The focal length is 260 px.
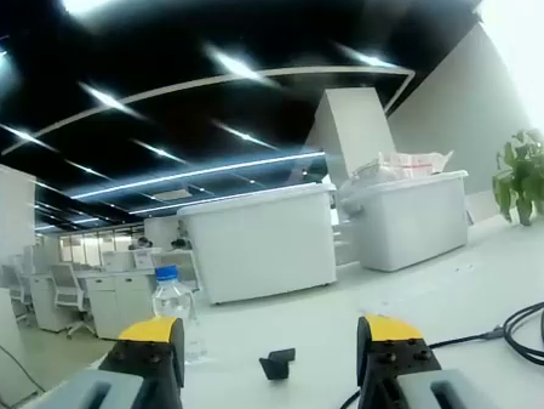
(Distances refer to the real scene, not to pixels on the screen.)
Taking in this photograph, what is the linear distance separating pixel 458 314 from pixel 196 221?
601mm

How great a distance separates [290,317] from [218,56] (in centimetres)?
272.9

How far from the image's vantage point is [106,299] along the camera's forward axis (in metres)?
2.160

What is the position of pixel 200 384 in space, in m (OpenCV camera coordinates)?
(-0.083, 0.210, 0.237)

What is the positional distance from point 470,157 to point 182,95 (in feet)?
11.948

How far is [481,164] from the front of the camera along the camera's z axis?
2161mm

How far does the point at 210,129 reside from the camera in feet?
12.371

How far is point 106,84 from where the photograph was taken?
2.316m

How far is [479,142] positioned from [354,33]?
6.116 ft

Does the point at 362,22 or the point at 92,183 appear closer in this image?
the point at 362,22

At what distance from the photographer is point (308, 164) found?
496.8cm

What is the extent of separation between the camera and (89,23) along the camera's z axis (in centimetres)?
147.2

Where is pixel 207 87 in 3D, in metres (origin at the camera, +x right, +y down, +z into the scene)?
(-0.800, -1.437, 2.877)

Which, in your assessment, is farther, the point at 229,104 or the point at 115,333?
the point at 229,104

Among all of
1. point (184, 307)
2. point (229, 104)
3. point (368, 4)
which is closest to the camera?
point (184, 307)

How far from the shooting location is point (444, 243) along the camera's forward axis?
641 millimetres

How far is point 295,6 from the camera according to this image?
1.867 meters
